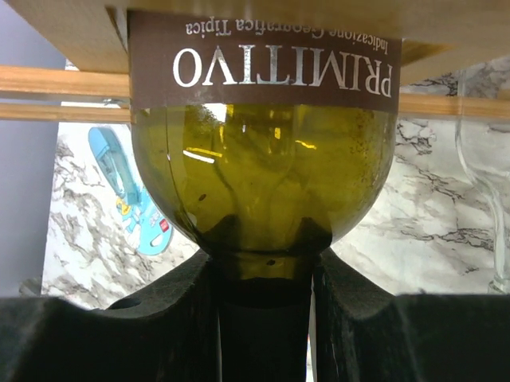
**If you stood opposite the camera facing the lens, which side is the rack at 472,31 on, left or right?**
left

**To put the rack at 472,31 at the image centre by sliding the object itself, should it move right or left?**
left

